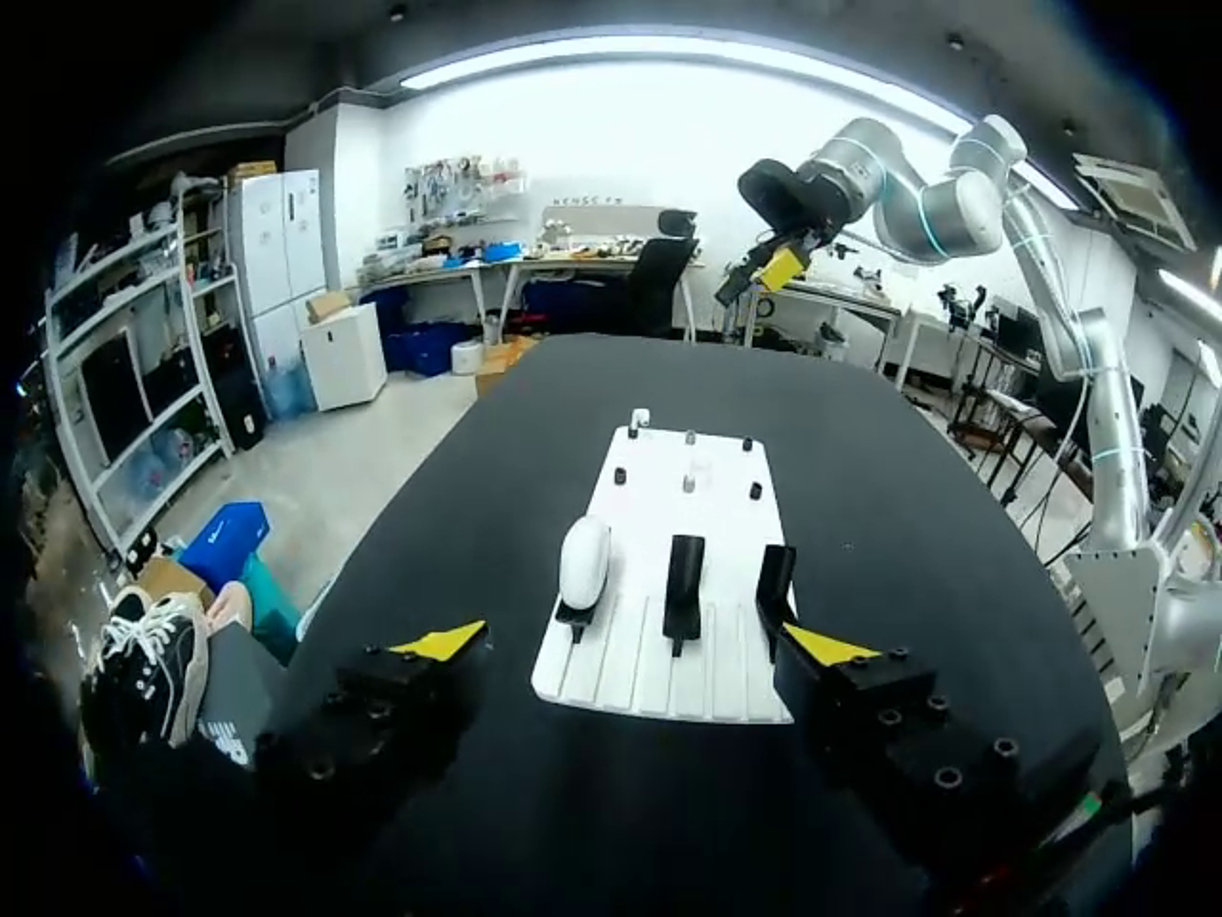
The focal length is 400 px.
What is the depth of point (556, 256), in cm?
235.4
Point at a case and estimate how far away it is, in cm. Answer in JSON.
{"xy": [583, 566], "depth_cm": 21.6}
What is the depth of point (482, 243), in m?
2.682
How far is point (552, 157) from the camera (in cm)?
228.0
